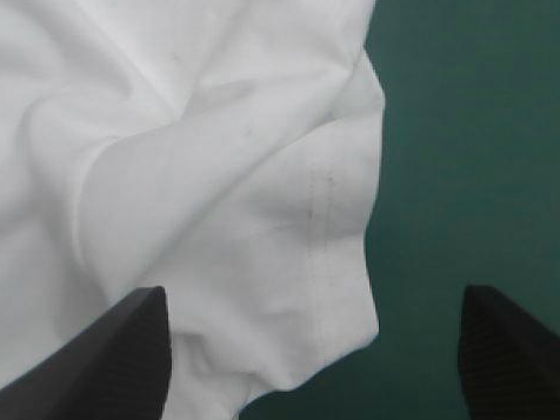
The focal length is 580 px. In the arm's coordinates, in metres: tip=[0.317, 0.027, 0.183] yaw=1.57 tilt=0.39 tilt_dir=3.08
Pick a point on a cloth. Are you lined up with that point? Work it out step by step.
Cloth: pixel (158, 99)
Going straight down, the gripper lands at: (301, 271)
Error right in the image ≈ -0.057 m
Error up in the image ≈ 0.063 m
Image right, in the arm's axes = (cos(yaw), sin(yaw)) = (cos(1.57), sin(1.57)) = (0.001, 1.000)
Image up, in the arm's axes = (-sin(yaw), cos(yaw)) = (-1.000, 0.001)
Move = error right · image right + error up · image up = -0.057 · (0.001, 1.000) + 0.063 · (-1.000, 0.001) = (-0.063, -0.057) m
New position = tip + move = (0.317, 0.027) + (-0.063, -0.057) = (0.254, -0.030) m
Length of the move = √((-0.063)² + (-0.057)²) = 0.085 m
Lined up (within 0.02 m)? 0.085 ≥ 0.02, so no
